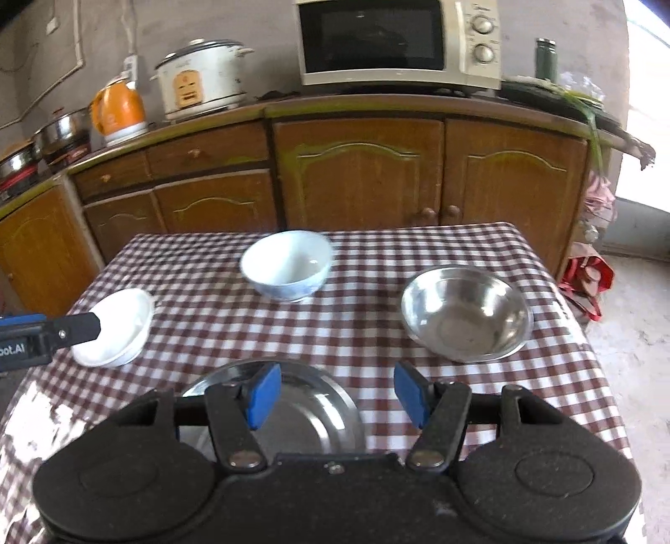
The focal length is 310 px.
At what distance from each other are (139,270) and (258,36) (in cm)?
92.4

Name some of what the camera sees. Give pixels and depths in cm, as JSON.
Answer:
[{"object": "red bag", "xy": [586, 280], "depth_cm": 83.5}, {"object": "white plate", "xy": [115, 329], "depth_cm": 39.9}, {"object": "steel bowl", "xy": [465, 312], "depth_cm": 39.2}, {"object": "table", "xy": [369, 251], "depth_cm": 53.1}, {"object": "steel plate", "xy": [293, 402], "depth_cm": 31.4}]

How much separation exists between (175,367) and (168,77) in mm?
791

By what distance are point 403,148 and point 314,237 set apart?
0.316 m

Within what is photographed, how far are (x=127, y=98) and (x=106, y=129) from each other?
123mm

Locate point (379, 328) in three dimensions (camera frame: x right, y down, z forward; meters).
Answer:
(0.055, 0.044, 0.397)

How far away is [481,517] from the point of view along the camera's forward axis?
3.8 cm

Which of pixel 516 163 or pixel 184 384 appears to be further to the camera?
pixel 516 163

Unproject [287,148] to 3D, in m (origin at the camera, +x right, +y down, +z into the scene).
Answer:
(-0.110, -0.324, 0.637)

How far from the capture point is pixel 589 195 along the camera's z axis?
66.9 cm

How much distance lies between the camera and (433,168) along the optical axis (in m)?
0.615

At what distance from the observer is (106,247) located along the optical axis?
2.940 ft

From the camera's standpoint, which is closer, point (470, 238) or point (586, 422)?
point (586, 422)

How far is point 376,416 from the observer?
30.2 centimetres

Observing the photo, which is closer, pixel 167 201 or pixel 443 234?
pixel 443 234

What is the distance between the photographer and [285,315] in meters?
0.427

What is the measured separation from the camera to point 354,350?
374mm

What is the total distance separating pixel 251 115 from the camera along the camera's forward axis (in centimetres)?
59.8
